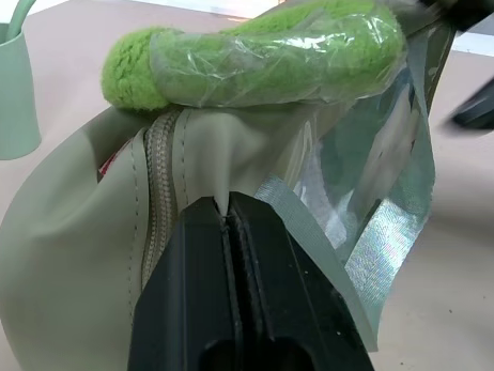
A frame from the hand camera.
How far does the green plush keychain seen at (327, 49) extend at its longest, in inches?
3.0 inches
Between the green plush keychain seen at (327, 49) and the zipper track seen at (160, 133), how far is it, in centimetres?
4.5 centimetres
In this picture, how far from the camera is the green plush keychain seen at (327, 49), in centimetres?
10.1 centimetres
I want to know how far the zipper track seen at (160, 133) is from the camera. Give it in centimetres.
10.5 centimetres
